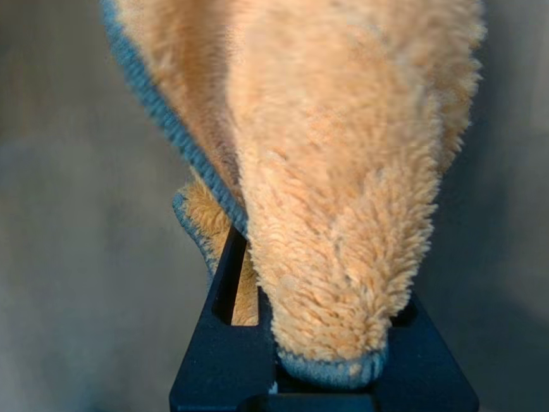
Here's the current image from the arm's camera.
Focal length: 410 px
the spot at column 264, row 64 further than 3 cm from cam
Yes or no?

yes

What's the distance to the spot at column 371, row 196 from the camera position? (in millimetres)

~65 mm

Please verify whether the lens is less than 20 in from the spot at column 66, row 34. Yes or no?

yes

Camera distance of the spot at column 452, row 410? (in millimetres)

~64 mm

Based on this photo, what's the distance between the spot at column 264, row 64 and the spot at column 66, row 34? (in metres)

~0.130 m

